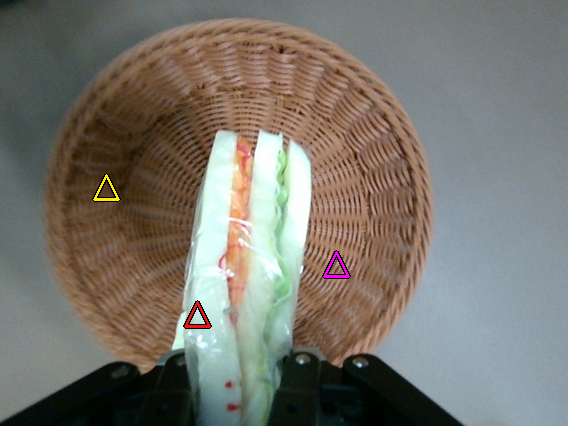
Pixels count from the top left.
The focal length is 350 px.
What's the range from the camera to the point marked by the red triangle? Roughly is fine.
119 millimeters
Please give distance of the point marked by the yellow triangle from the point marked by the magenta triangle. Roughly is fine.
205 millimeters
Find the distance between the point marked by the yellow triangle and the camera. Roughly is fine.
278 millimeters
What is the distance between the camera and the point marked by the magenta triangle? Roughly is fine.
311 millimeters
